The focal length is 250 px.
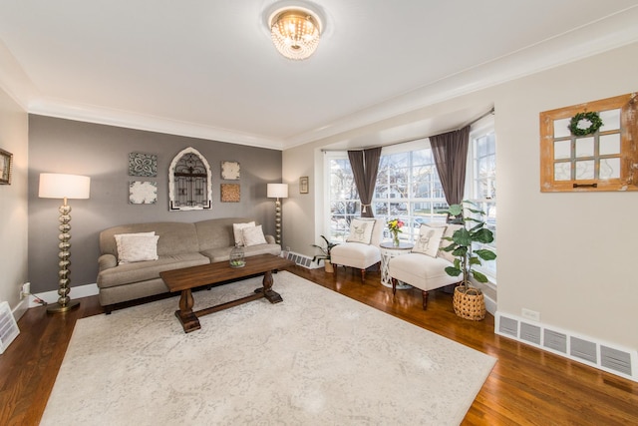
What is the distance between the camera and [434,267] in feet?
9.68

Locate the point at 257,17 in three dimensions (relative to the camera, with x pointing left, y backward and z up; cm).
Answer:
(43, -175, 136)

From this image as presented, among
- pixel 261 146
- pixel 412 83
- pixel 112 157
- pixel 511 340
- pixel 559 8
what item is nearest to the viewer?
pixel 559 8

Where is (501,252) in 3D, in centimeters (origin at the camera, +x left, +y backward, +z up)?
(-180, -248, -39)

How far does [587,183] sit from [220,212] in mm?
4760

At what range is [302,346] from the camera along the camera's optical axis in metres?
2.20

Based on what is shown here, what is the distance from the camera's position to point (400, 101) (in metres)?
3.15

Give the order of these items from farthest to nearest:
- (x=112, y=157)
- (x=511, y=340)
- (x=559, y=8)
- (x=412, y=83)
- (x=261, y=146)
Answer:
(x=261, y=146), (x=112, y=157), (x=412, y=83), (x=511, y=340), (x=559, y=8)

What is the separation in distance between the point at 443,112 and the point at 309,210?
9.10 feet

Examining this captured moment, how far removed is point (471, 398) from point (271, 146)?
489 centimetres

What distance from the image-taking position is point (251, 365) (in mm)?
1955

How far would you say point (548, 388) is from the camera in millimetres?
1722

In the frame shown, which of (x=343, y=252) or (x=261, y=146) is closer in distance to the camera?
(x=343, y=252)

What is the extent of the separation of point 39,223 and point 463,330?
5.06 metres

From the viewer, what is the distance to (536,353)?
83.4 inches

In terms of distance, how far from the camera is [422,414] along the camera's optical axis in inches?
59.5

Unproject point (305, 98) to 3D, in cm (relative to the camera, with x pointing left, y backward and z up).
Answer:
(17, -313, 143)

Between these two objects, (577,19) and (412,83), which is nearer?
(577,19)

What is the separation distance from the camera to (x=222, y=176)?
15.2 feet

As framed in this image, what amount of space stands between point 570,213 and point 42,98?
570cm

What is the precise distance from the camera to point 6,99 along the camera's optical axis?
2.52 m

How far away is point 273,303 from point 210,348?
985 mm

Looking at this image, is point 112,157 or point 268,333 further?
point 112,157
